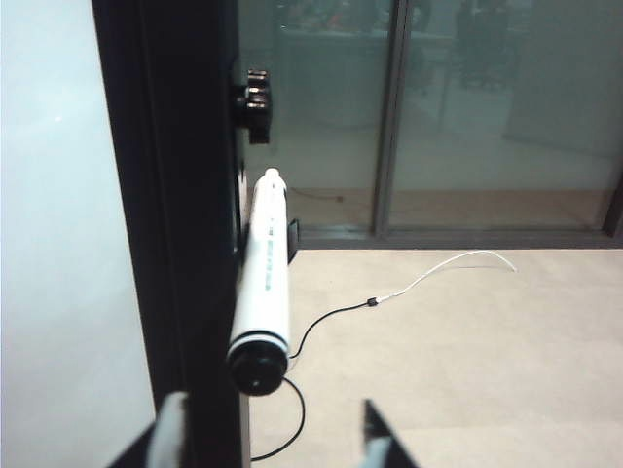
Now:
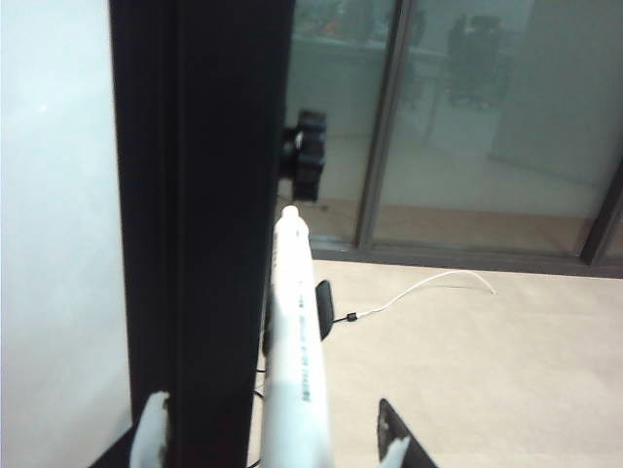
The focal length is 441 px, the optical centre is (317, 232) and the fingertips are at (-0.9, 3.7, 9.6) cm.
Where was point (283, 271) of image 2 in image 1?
[259, 212]
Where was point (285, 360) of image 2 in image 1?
[254, 268]
